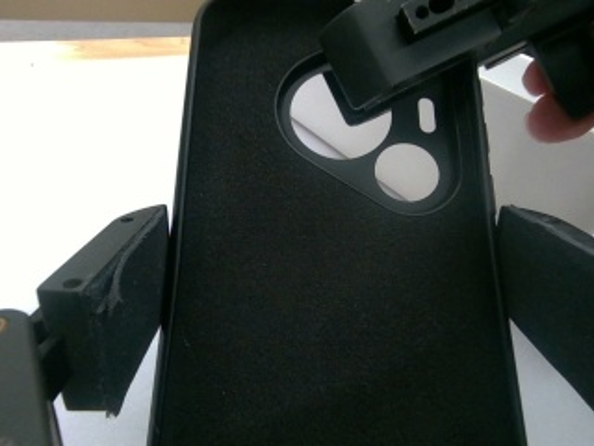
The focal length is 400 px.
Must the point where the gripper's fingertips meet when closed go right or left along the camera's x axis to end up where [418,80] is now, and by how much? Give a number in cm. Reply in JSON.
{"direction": "right", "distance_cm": 2.2}

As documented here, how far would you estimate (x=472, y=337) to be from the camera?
3.30 inches

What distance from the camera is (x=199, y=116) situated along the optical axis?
101mm

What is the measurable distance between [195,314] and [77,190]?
17.2 cm

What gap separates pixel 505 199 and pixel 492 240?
0.156 m

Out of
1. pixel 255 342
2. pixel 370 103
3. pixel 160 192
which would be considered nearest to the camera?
pixel 255 342

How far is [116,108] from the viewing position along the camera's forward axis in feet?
0.956

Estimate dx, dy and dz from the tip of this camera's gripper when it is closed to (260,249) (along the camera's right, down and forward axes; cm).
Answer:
(-1.6, 0.4, -2.1)

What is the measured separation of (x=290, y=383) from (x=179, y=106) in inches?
11.05

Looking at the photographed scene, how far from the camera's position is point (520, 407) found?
0.080 meters

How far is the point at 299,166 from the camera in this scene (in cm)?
9.9

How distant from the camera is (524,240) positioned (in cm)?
8.1

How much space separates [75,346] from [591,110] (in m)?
0.157

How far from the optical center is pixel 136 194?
0.227 metres

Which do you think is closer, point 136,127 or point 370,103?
point 370,103

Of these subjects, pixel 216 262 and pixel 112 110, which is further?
pixel 112 110

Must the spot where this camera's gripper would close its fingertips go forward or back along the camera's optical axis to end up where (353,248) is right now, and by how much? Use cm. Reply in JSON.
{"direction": "back", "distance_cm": 2.0}

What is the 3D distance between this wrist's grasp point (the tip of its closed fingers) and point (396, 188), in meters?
0.180

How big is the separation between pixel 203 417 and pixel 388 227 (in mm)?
56

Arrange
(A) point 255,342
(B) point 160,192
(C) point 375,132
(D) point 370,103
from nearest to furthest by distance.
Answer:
1. (A) point 255,342
2. (D) point 370,103
3. (B) point 160,192
4. (C) point 375,132

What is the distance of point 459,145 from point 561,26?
64 mm

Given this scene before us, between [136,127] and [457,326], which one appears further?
[136,127]

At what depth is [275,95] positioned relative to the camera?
0.104 meters

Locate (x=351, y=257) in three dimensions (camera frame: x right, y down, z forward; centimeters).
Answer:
(1.2, 0.8, 9.1)

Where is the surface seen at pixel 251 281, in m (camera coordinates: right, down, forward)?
(-0.010, 0.013, 0.087)

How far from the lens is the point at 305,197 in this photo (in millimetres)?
96

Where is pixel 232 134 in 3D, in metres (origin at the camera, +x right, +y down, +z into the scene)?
(-0.016, -0.022, 0.100)
